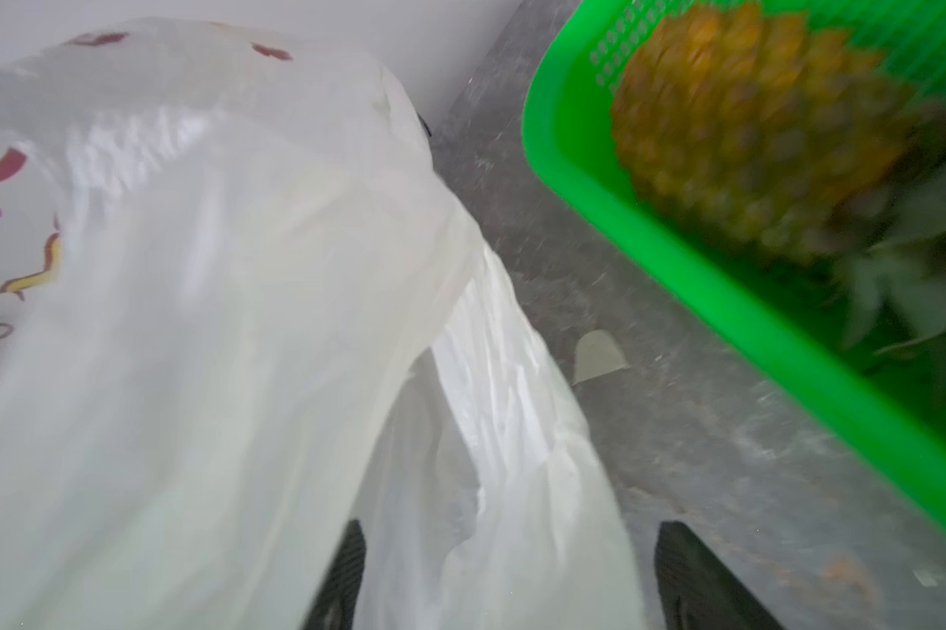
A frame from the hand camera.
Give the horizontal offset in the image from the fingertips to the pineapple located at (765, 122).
right by 9.9 centimeters

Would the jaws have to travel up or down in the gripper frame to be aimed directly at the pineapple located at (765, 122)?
up

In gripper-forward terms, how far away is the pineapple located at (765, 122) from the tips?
11.5 centimeters

